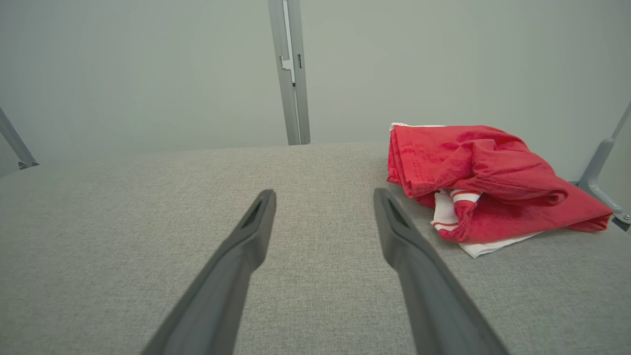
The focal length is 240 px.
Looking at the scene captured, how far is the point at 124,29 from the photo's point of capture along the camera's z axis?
25.17 inches

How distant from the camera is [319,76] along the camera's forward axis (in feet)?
2.28

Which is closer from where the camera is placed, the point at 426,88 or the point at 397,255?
the point at 397,255

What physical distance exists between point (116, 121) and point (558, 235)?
42.37 inches

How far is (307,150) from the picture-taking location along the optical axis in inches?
18.00

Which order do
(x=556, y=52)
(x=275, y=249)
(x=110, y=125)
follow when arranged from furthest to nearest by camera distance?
1. (x=110, y=125)
2. (x=556, y=52)
3. (x=275, y=249)

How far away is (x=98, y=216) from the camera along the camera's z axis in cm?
30.4

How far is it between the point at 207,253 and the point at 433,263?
0.753 feet

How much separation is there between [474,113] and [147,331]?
874mm

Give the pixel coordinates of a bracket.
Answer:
(594, 164)

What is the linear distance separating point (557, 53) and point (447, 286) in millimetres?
912

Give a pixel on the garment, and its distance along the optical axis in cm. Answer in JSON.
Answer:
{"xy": [482, 172], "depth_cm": 22.1}

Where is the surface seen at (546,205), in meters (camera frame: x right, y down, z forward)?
(0.220, 0.028, 0.222)

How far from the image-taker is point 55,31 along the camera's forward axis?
0.64 meters

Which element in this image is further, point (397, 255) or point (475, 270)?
point (475, 270)

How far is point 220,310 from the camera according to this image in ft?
0.20

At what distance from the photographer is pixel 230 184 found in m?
0.35

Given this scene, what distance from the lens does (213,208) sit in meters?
0.30

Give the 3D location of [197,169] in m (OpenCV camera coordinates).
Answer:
(-0.191, -0.011, 0.397)
